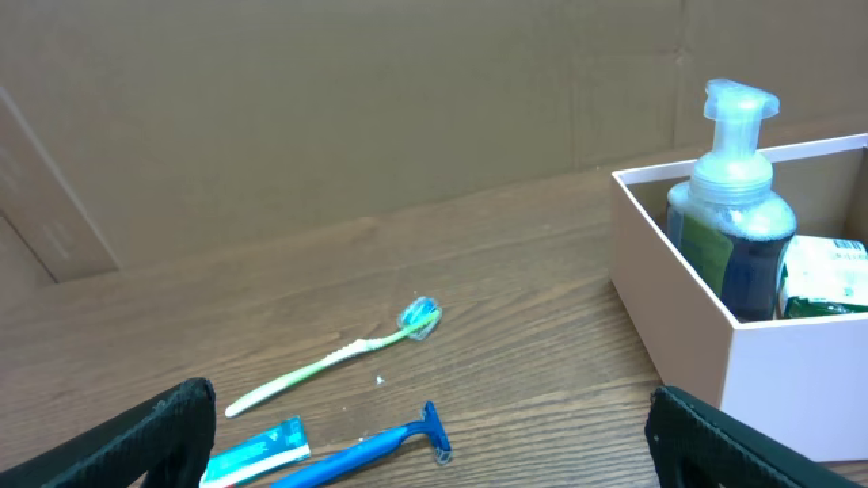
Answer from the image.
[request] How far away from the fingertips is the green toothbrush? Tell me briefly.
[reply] The fingertips are 29.3cm from the green toothbrush.
